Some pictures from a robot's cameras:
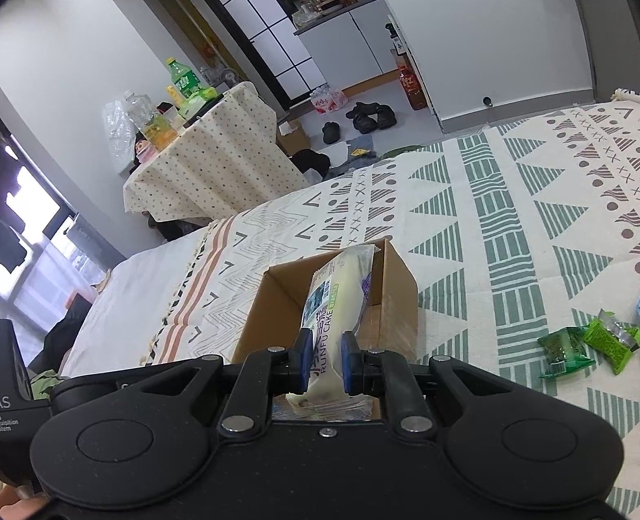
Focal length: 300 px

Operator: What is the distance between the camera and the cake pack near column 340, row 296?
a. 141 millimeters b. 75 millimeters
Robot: a. 141 millimeters
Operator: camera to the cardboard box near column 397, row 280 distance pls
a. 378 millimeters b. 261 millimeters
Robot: b. 261 millimeters
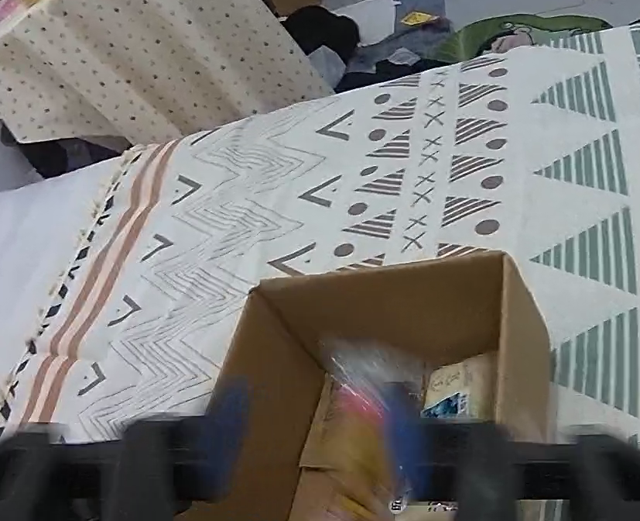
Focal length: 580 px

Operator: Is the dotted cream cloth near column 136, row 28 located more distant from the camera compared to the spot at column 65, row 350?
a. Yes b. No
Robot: a. Yes
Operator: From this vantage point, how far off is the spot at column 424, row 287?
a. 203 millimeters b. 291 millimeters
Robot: b. 291 millimeters
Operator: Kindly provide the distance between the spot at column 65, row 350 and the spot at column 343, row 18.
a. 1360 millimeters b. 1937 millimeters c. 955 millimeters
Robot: a. 1360 millimeters
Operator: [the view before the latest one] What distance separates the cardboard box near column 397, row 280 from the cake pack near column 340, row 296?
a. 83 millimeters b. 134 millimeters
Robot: b. 134 millimeters
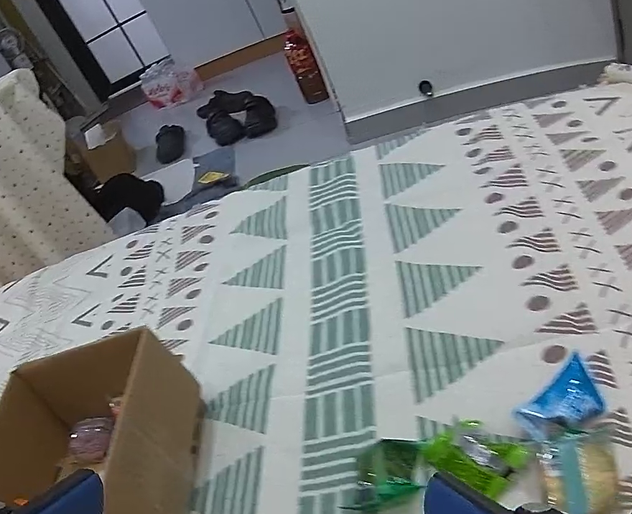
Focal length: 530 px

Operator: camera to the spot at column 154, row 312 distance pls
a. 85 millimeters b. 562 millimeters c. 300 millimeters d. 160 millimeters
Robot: b. 562 millimeters
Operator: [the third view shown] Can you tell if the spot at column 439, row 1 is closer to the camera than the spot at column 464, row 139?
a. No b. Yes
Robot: a. No
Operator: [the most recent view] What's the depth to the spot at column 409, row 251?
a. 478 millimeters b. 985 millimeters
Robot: a. 478 millimeters
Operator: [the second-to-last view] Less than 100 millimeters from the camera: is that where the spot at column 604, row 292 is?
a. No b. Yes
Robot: a. No
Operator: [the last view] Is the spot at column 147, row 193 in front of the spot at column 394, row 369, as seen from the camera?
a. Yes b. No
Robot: b. No
